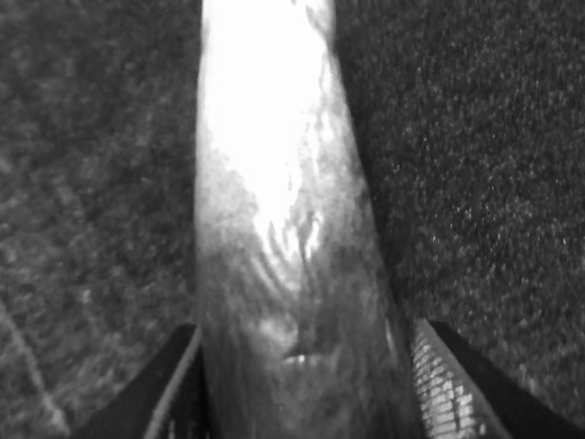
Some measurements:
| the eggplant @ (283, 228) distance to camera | 9.2 centimeters. |
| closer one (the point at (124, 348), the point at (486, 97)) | The point at (486, 97). |
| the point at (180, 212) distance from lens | 18.3 centimeters. |
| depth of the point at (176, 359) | 9.1 centimeters. |
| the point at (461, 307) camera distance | 16.4 centimeters. |
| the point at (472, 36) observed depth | 16.4 centimeters. |
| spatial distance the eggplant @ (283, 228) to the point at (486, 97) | 9.9 centimeters. |
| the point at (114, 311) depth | 18.9 centimeters. |
